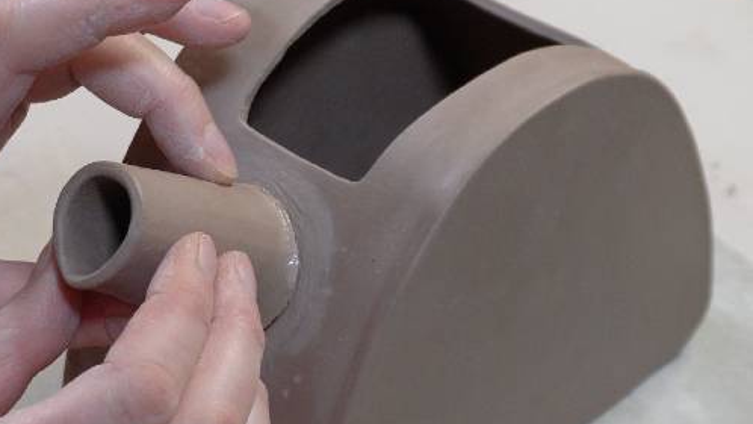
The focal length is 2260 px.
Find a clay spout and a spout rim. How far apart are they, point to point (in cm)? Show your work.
Clay spout: pixel (158, 217), depth ≈ 54.7 cm
Spout rim: pixel (67, 232), depth ≈ 55.2 cm
Gap across the image ≈ 2.3 cm
Depth gap = 55.2 - 54.7 = 0.5 cm
Total distance = √(gap across the image² + depth gap²) = √(2.3² + 0.5²) = 2.4 cm
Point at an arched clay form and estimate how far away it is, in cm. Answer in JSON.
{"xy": [439, 249], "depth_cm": 57.3}
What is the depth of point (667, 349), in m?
0.70
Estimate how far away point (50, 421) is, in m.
0.51
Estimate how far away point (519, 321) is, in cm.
61.8
